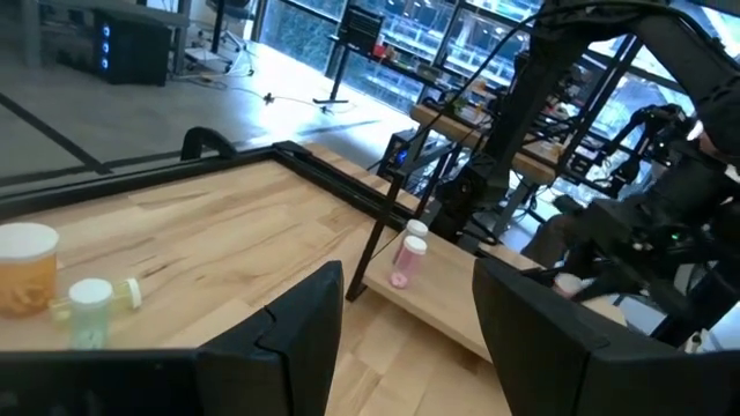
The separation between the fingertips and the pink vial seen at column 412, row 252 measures 0.316m.
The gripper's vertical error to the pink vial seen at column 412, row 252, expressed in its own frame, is 0.132m down.
